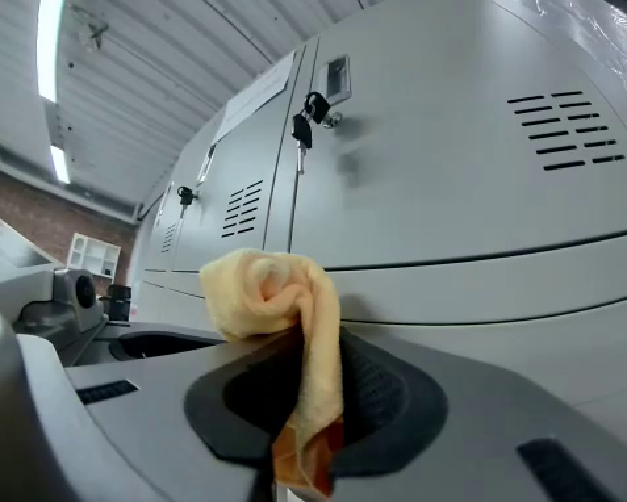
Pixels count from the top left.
Q1. quick q: the spot at pixel x=473, y=318 under 40 millimeters from the cam?
1. No
2. Yes
A1. 1. No

Q2. Depth-wise, which is further back, the spot at pixel x=180, y=192 or the spot at pixel x=217, y=355?
1. the spot at pixel x=217, y=355
2. the spot at pixel x=180, y=192
A2. 2. the spot at pixel x=180, y=192

Q3. In the actual world, the spot at pixel x=180, y=192 is how far from the spot at pixel x=400, y=72?
1. 371 millimeters
2. 256 millimeters
A3. 1. 371 millimeters

Q4. From this vantage point, how far off is the spot at pixel x=189, y=193?
1. 314 millimeters
2. 224 millimeters
3. 160 millimeters
4. 114 millimeters
A4. 1. 314 millimeters

